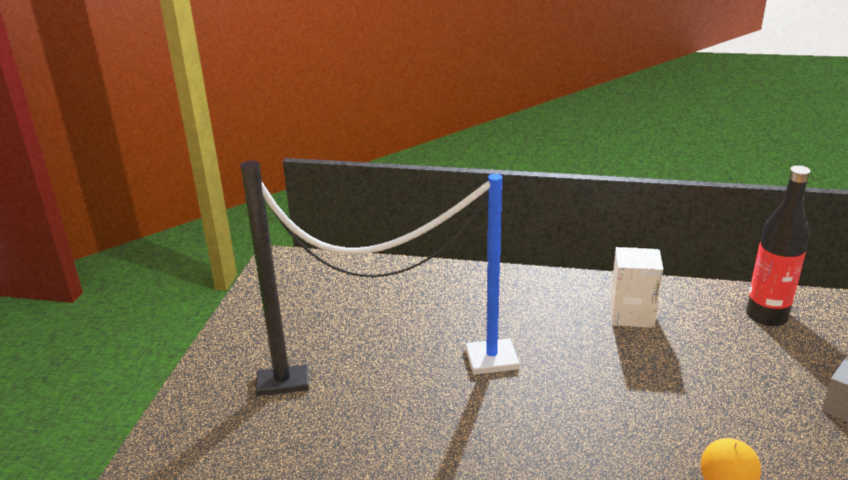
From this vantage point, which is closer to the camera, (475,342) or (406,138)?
(475,342)

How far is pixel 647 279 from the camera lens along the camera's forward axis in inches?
57.12

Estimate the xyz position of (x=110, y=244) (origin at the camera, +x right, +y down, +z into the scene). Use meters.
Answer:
(-1.345, 0.019, 3.484)

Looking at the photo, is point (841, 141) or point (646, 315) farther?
point (841, 141)

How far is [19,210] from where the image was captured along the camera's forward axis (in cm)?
294.9

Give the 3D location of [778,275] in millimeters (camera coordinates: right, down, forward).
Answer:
(629, 63, 1442)

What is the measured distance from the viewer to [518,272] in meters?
1.676

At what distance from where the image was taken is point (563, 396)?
134.9 centimetres

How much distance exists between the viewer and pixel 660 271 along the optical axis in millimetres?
1439

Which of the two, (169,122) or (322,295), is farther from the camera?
(169,122)

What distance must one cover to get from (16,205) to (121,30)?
783 millimetres

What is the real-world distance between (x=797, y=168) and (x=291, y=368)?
93.0 cm

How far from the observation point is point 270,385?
1.371 m

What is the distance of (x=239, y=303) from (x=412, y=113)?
2742 mm

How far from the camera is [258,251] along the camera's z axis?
1246 mm

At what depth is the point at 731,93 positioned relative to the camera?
4844 millimetres

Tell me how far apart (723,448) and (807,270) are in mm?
839

